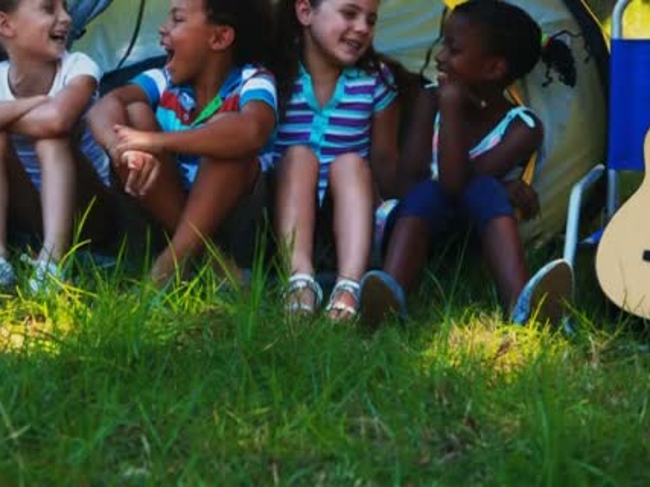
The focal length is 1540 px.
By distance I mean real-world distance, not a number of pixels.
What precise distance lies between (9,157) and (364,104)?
0.99 meters

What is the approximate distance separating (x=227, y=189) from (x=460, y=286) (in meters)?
0.69

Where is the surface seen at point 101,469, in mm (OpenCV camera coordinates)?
(-413, 418, 2832)

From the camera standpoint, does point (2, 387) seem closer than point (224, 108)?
Yes

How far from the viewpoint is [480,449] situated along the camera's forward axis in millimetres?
2987

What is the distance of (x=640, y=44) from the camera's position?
14.3 feet

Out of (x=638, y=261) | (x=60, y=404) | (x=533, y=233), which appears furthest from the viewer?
(x=533, y=233)

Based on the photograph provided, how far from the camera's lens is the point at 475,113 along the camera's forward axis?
4.32 metres

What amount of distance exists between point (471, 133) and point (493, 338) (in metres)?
0.83

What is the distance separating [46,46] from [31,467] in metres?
1.77

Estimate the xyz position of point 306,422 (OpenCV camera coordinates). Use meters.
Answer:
(-0.04, 0.35, 3.04)

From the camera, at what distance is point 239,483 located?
9.19ft

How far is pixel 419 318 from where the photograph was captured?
3.88 metres

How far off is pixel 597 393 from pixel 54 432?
1175 mm

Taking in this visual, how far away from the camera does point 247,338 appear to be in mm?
3403

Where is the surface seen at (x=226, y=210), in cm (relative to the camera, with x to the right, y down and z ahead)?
(-26, -9, 403)

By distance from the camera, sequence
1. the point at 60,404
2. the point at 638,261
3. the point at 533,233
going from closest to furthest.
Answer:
the point at 60,404
the point at 638,261
the point at 533,233

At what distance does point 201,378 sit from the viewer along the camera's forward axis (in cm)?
325

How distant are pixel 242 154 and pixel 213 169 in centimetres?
9

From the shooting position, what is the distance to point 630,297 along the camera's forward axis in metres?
3.79

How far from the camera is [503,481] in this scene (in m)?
2.78

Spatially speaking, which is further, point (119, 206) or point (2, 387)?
point (119, 206)
